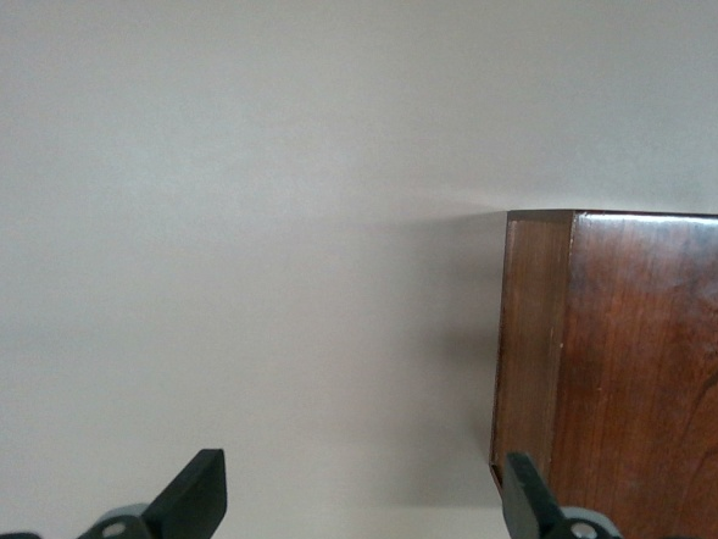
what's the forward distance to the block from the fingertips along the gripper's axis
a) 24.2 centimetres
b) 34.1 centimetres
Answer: a
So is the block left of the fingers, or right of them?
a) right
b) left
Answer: a
